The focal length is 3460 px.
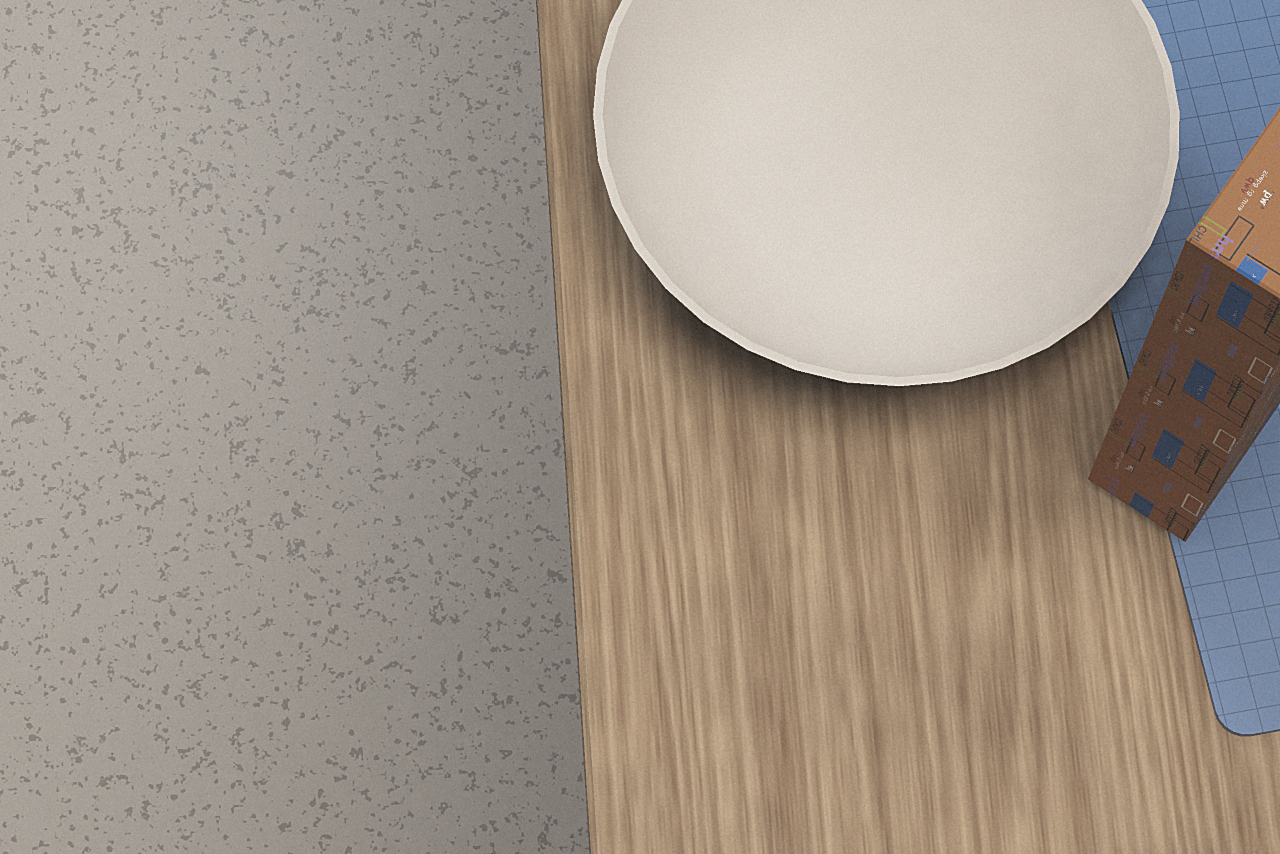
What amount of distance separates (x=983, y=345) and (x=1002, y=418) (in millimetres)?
31

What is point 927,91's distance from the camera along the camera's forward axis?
114.5 cm

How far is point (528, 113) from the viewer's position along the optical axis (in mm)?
1869

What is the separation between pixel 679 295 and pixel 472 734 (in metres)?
0.70

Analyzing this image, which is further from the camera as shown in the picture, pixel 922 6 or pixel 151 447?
pixel 151 447

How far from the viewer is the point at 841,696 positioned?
107.6 cm

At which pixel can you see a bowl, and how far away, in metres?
(888, 171), 1.134 metres

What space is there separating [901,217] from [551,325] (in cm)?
70.9

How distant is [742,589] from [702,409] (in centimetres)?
6.2

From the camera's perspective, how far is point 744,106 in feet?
3.74

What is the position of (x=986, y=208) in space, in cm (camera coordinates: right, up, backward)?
(11.3, 7.1, -113.0)

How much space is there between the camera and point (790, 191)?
3.709 ft

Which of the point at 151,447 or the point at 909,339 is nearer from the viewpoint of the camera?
the point at 909,339

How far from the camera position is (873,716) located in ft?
3.52

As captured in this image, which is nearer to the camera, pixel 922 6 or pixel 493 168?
pixel 922 6

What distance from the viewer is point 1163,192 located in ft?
3.59

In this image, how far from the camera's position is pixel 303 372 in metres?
1.81

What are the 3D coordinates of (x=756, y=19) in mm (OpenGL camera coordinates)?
(39, 135, -1146)
